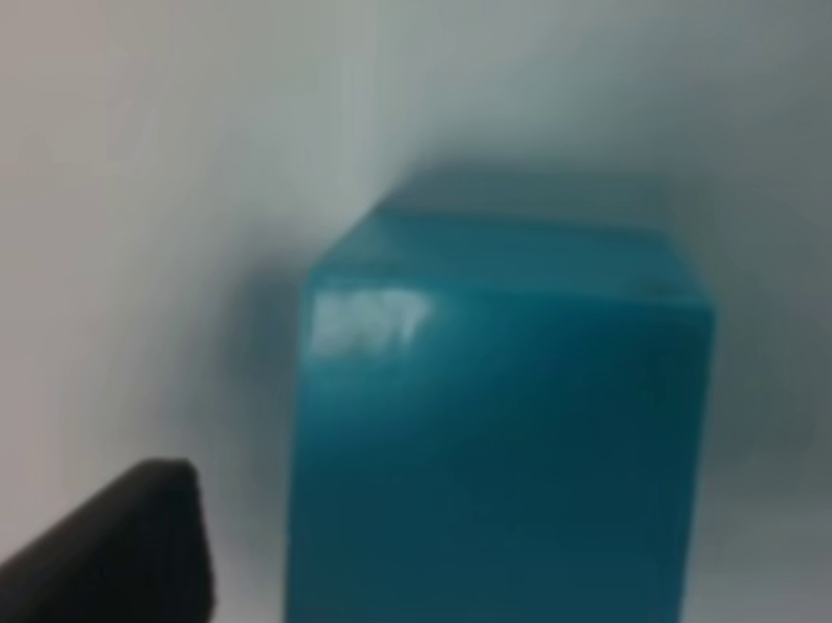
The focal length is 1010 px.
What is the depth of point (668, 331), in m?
0.096
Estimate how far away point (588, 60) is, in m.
0.129
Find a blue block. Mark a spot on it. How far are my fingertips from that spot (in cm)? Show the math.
Where the fingertips would meet: pixel (555, 495), depth ≈ 12.0 cm
Blue block: pixel (504, 371), depth ≈ 9.7 cm
Ahead = object depth − fingertip depth = 9.7 − 12.0 = -2.3 cm
Right of the fingertips ≈ -0.5 cm
Down from the fingertips ≈ -1.8 cm
Straight-line distance = √(ahead² + right² + down²) = √((-2.3)² + (-0.5)² + (-1.8)²) = 3.0 cm
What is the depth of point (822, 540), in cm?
14.0
